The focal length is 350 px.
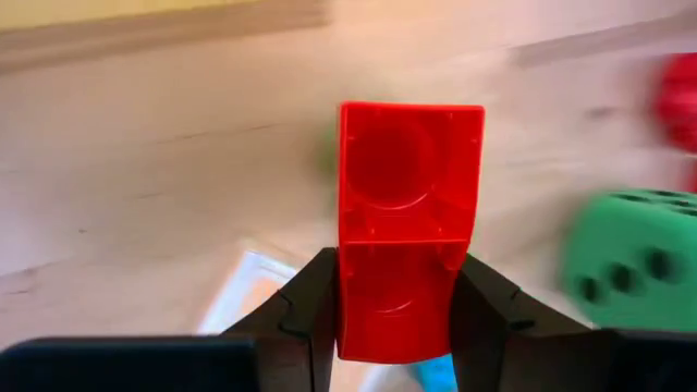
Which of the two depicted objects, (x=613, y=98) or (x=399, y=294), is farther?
(x=613, y=98)

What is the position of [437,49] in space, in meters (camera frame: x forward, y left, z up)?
(0.164, -0.040, 0.070)

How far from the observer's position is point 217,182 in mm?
144

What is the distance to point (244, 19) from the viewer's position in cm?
13.3

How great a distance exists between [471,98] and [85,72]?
0.530 feet

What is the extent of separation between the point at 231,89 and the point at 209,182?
0.038 meters

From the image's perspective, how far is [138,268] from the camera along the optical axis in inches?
5.54

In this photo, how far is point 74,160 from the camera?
0.125 meters

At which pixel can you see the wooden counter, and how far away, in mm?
(164,163), 135 mm

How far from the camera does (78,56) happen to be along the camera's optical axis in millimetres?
119

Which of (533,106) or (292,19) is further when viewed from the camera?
(533,106)

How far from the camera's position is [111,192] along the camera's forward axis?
13.1 centimetres

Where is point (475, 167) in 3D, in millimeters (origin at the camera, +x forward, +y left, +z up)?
(79, -28, 7)

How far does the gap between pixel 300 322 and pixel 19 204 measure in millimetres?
125

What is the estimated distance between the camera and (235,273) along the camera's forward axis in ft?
0.508

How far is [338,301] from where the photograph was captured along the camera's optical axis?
86 mm
